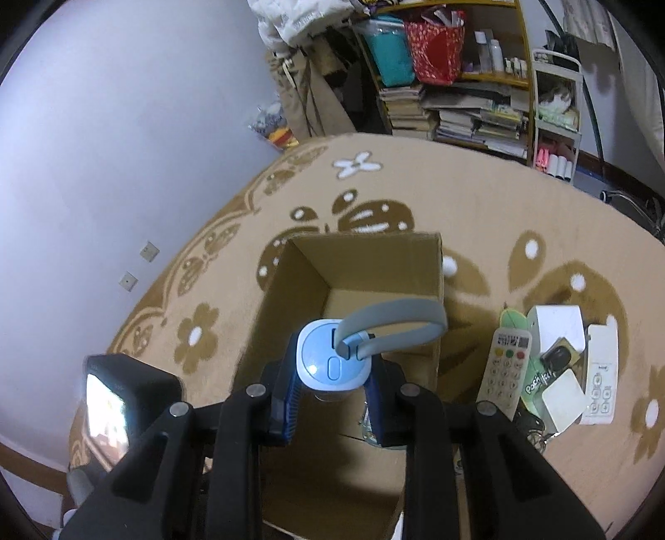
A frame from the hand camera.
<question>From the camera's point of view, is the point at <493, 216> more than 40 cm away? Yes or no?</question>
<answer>No</answer>
